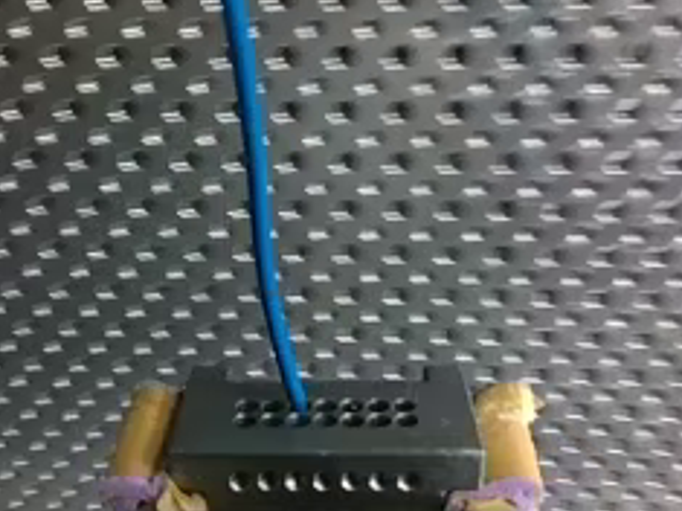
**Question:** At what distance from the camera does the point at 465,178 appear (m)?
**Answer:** 0.33m

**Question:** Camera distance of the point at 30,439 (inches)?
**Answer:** 16in

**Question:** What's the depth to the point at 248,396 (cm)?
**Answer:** 12cm

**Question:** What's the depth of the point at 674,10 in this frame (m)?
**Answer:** 0.29m

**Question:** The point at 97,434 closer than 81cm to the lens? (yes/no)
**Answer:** Yes

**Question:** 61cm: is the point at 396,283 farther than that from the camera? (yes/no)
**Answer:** No

